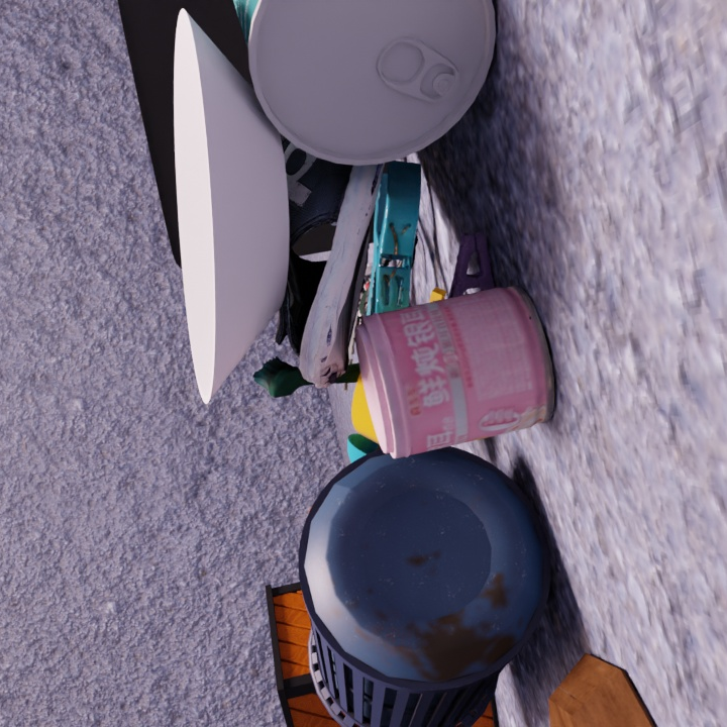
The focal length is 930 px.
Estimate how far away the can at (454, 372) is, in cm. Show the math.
Endpoints: (364, 393), (550, 352)
Real span ≈ 8.7 cm
Span in pixels = √((550 - 364)² + (393 - 352)²) = 190 px
Distance = focal length · real span / span in pixels = 930 · 8.7 / 190 = 42.6 cm
